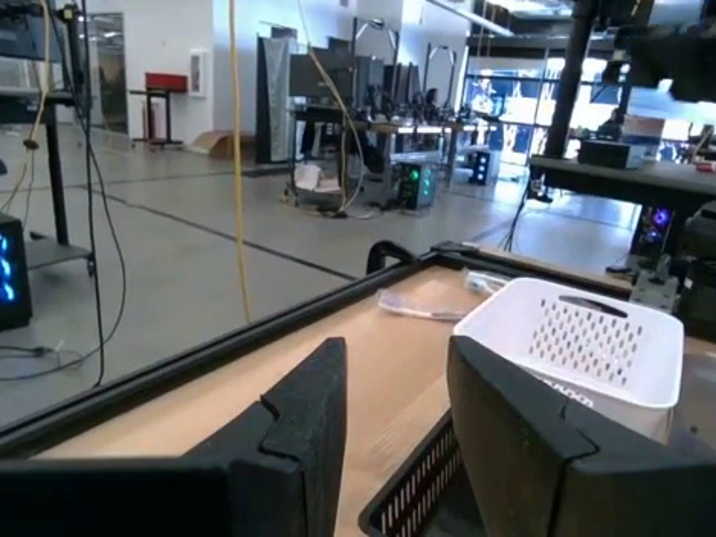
Q1. How much left-right adjustment before the fingers are lined up with the white basket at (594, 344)? Tell me briefly.
A1. I'd say 0.218 m right.

